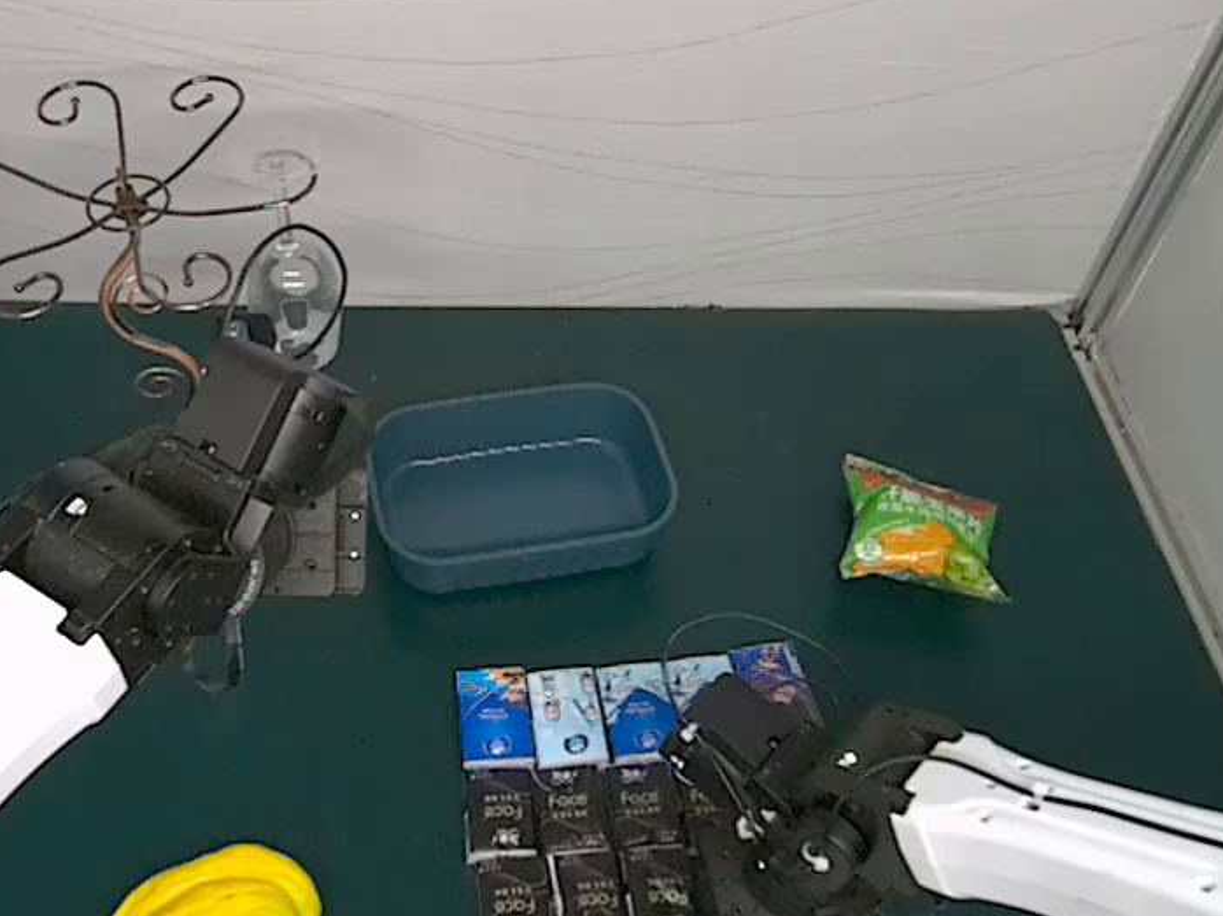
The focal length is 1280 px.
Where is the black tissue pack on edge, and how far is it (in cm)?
(516, 897), 85.6 cm
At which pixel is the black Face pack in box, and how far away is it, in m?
(657, 881), 0.865 m
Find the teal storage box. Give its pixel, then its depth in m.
(496, 489), 1.105 m
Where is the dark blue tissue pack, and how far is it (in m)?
(493, 703), 0.944 m
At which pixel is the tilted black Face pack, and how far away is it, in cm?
(593, 888), 86.3 cm
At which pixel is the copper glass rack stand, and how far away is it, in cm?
(139, 198), 86.8 cm
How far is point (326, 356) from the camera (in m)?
0.982
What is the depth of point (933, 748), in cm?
61.2
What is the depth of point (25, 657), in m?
0.485
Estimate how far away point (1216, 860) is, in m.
0.499
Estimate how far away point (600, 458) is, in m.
1.136
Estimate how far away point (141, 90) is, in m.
0.920
